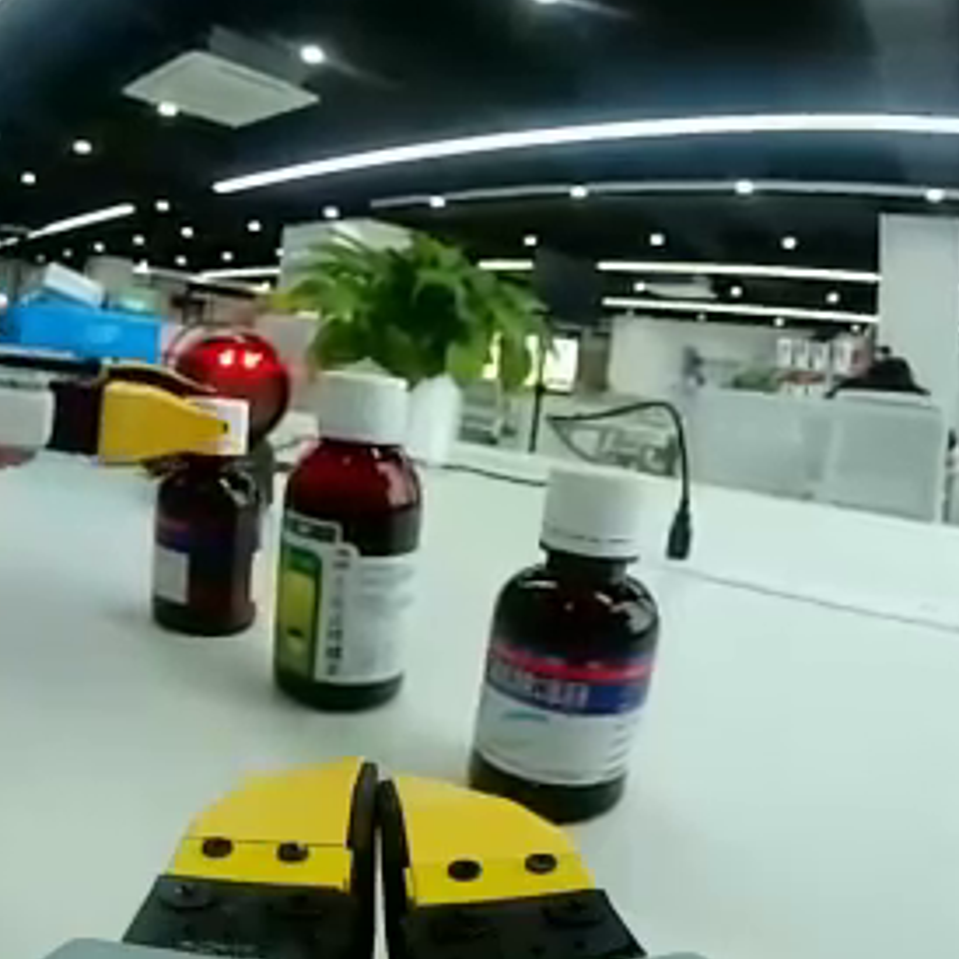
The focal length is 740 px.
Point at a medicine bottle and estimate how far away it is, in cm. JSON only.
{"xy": [351, 495], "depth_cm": 24.1}
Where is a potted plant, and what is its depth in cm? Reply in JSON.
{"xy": [421, 313], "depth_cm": 95.5}
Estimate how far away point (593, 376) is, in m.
5.10
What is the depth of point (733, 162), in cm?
431.2
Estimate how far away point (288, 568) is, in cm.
24.8
